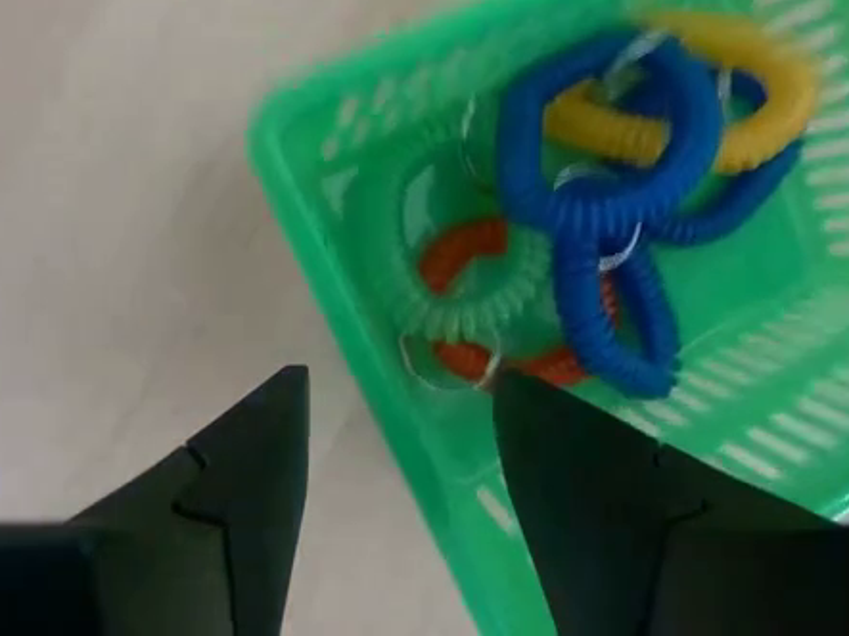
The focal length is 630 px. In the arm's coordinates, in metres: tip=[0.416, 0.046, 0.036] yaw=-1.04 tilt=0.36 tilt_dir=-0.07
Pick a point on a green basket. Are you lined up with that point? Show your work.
Green basket: at (817, 403)
Where the gripper would land: (353, 348)
Error right in the image ≈ 0.105 m
Error up in the image ≈ -0.011 m
Image right, in the arm's axes = (cos(yaw), sin(yaw)) = (cos(-1.04), sin(-1.04)) = (0.506, -0.862)
Image up, in the arm's axes = (-sin(yaw), cos(yaw)) = (0.862, 0.506)
Move = error right × image right + error up × image up = 0.105 × (0.506, -0.862) + (-0.011) × (0.862, 0.506) = (0.044, -0.096) m
Goal = tip + move = (0.416, 0.046) + (0.044, -0.096) = (0.460, -0.050) m
Distance to move = √(0.044² + (-0.096)²) = 0.106 m
Lined up (within 0.02 m)? 0.106 ≥ 0.02, so no
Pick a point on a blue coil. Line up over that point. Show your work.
Blue coil: at (591, 207)
Where the gripper would land: (353, 348)
Error right in the image ≈ 0.042 m
Error up in the image ≈ 0.034 m
Image right, in the arm's axes = (cos(yaw), sin(yaw)) = (cos(-1.04), sin(-1.04)) = (0.506, -0.862)
Image up, in the arm's axes = (-sin(yaw), cos(yaw)) = (0.862, 0.506)
Move = error right × image right + error up × image up = 0.042 × (0.506, -0.862) + 0.034 × (0.862, 0.506) = (0.051, -0.019) m
Goal = tip + move = (0.416, 0.046) + (0.051, -0.019) = (0.467, 0.027) m
Distance to move = √(0.051² + (-0.019)²) = 0.054 m
Lined up already (within 0.02 m)? 0.054 ≥ 0.02, so no
